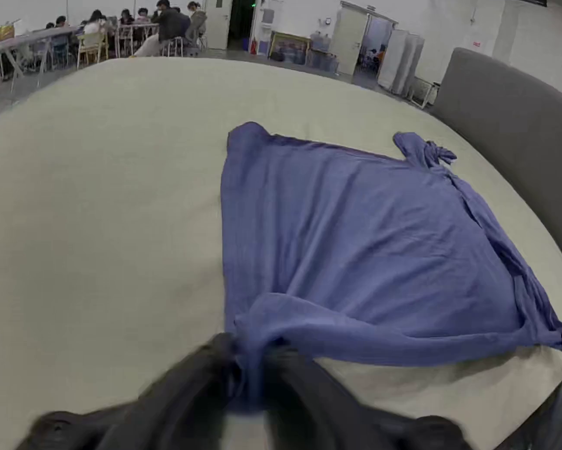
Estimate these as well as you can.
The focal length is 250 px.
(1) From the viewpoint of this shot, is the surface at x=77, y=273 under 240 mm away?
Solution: yes
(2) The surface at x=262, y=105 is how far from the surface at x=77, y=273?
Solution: roughly 524 mm
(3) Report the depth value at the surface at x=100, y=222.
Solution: roughly 199 mm
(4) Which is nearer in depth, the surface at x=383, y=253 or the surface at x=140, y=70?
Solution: the surface at x=383, y=253
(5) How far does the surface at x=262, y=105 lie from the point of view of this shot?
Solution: roughly 545 mm
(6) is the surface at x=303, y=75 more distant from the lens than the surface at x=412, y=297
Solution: yes
